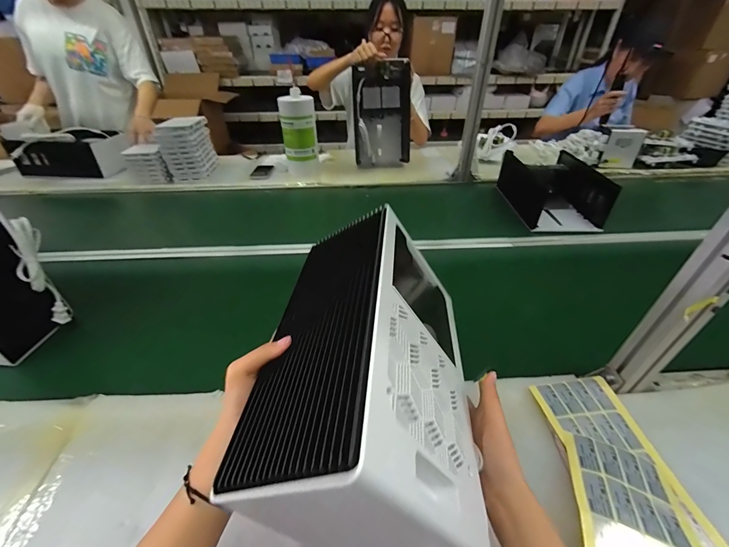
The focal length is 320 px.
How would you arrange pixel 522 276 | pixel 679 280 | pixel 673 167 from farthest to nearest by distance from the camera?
1. pixel 673 167
2. pixel 522 276
3. pixel 679 280

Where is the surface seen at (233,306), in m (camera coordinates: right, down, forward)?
(-0.339, 0.086, 0.836)

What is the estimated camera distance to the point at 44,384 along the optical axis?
621mm

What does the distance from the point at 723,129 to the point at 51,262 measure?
7.729 feet

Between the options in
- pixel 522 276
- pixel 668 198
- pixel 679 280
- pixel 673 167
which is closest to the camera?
pixel 679 280

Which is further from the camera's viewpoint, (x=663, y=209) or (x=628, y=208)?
(x=628, y=208)

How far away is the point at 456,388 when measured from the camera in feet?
1.242

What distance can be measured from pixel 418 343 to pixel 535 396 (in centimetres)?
29.9

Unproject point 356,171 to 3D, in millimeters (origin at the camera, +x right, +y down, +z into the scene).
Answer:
(-33, -418, 1323)

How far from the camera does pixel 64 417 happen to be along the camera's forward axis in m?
0.486

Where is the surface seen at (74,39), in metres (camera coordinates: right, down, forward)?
(-1.131, -0.910, 1.255)

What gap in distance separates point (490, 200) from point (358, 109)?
1.981ft

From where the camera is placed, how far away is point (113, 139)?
130.2 cm

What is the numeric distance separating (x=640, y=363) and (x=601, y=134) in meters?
1.201

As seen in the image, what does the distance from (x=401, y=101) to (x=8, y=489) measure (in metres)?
1.371

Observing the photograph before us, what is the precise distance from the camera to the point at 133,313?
768 millimetres

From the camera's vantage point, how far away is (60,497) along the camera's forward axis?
1.370ft

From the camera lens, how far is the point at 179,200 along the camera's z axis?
1133mm

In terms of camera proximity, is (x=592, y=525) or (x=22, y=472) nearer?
(x=592, y=525)

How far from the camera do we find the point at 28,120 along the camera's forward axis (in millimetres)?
1313

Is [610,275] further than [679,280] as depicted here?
Yes

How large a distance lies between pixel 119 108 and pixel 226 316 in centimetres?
130.1

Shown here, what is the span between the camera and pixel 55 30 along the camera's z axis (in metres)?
1.292
